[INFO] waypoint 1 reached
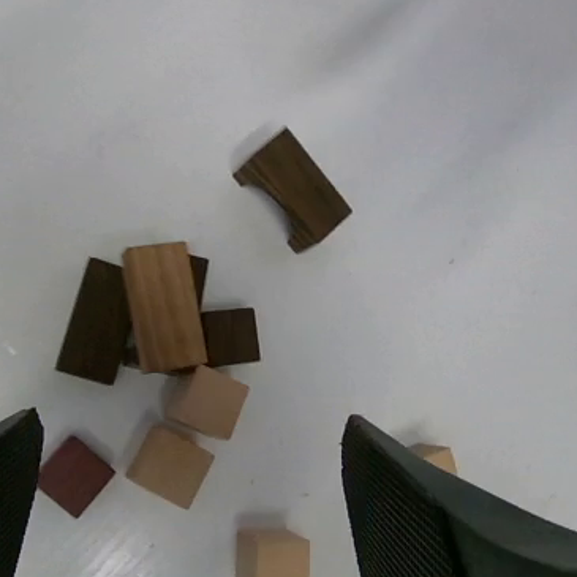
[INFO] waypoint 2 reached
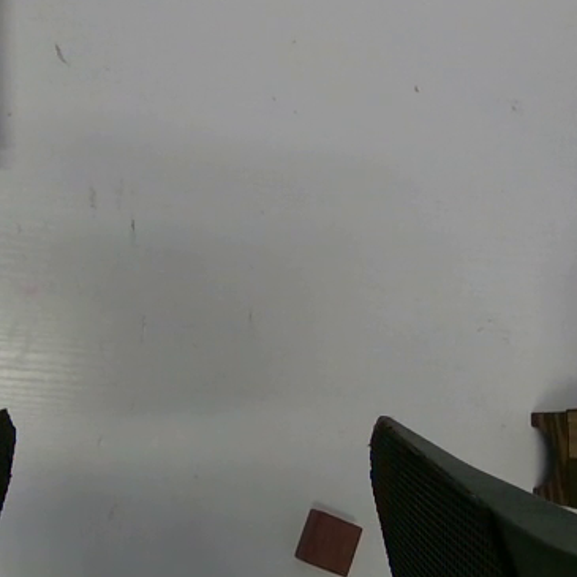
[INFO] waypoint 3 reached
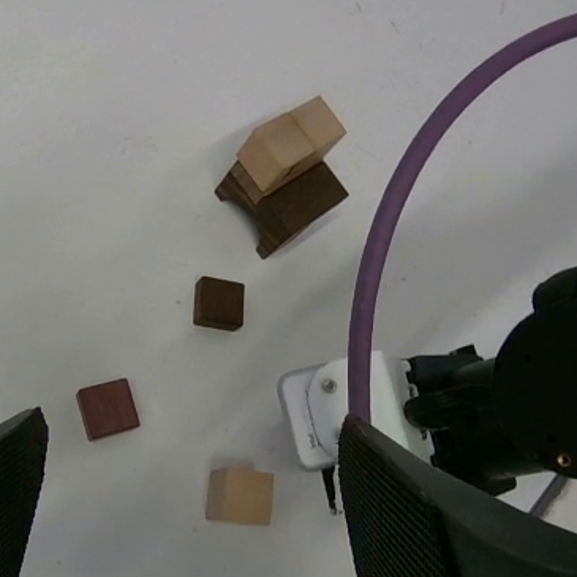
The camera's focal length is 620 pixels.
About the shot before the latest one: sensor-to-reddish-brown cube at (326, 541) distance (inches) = 13.7
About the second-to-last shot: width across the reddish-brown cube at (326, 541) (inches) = 1.3
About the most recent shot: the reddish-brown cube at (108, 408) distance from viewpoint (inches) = 14.0
